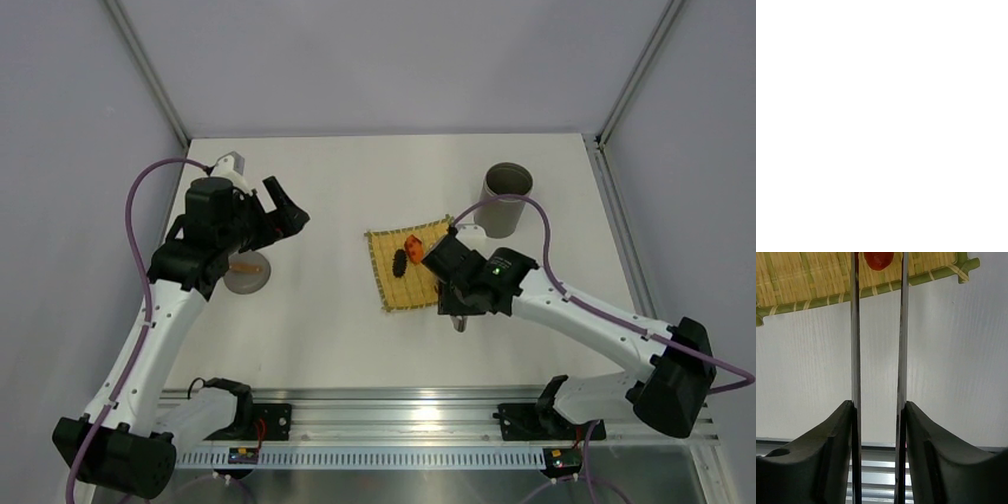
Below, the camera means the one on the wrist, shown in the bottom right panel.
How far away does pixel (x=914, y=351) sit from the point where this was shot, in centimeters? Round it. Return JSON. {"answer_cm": 26}
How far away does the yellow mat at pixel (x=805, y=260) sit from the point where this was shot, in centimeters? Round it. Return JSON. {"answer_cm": 23}
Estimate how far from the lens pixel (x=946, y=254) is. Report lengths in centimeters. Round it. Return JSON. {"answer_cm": 21}
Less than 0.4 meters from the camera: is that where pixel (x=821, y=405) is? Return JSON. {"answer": true}
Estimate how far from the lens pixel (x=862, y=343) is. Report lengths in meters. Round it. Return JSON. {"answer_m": 0.26}
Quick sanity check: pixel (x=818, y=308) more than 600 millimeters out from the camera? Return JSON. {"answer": false}
